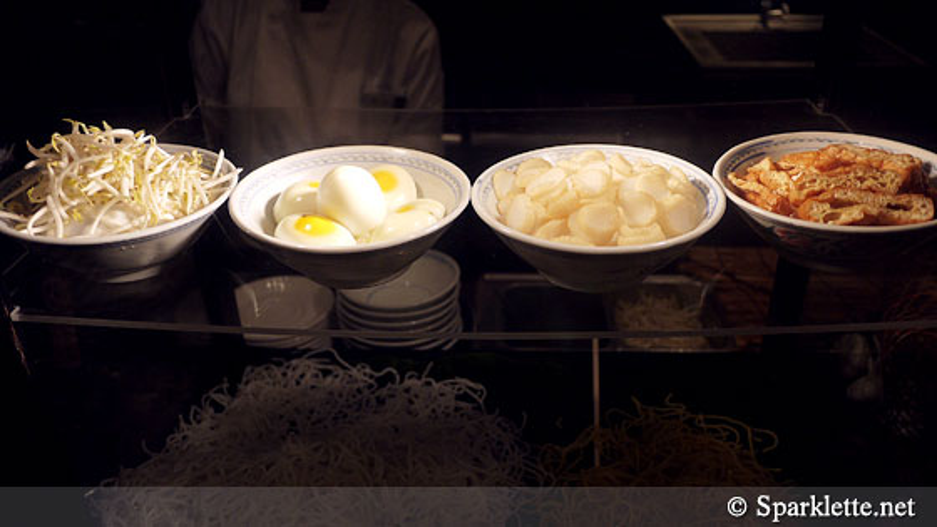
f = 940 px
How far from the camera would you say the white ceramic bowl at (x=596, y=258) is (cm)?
77.0 centimeters

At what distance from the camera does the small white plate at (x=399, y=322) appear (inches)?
34.3 inches

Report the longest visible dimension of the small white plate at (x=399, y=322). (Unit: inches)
4.3 inches

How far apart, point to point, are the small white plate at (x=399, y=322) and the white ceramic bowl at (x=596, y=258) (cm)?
20.6 centimeters

